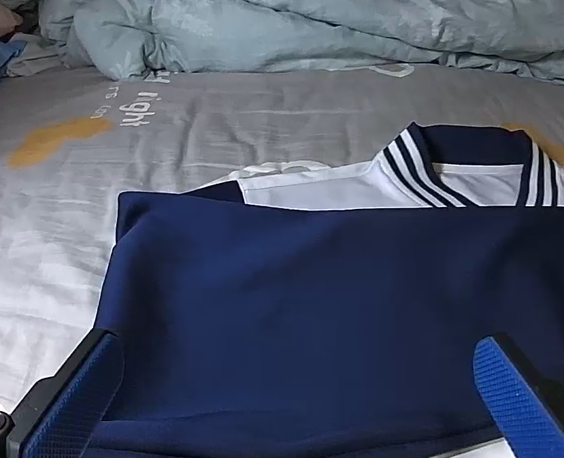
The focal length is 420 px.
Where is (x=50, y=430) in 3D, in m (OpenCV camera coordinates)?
(-0.049, 0.043, 0.071)

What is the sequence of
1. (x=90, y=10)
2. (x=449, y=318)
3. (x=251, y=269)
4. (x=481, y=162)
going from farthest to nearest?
(x=90, y=10) → (x=481, y=162) → (x=251, y=269) → (x=449, y=318)

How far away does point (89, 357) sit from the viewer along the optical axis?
0.310 feet

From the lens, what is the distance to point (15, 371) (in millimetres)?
206

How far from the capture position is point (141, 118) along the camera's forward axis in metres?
0.483

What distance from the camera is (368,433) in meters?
0.163

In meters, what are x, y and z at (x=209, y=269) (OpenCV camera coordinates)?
(-0.047, 0.027, 0.268)

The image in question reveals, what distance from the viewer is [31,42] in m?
0.663

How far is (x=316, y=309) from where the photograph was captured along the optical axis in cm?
24.7

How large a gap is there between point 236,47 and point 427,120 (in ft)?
0.940

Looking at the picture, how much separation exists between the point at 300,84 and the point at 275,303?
1.274ft

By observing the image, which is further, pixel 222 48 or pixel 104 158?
pixel 222 48

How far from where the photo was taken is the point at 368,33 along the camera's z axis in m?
0.555

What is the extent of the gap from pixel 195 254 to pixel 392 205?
165 mm

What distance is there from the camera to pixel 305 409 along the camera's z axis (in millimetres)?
181

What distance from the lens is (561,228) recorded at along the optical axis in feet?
0.909

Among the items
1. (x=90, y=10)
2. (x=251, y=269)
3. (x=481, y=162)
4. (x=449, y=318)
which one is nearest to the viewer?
(x=449, y=318)

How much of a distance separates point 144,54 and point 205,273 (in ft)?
1.466

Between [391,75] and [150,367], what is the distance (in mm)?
520

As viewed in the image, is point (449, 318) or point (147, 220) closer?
point (449, 318)

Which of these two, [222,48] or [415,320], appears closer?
[415,320]

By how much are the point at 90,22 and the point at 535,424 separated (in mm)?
678

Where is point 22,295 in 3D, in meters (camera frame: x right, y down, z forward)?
(-0.185, 0.049, 0.254)
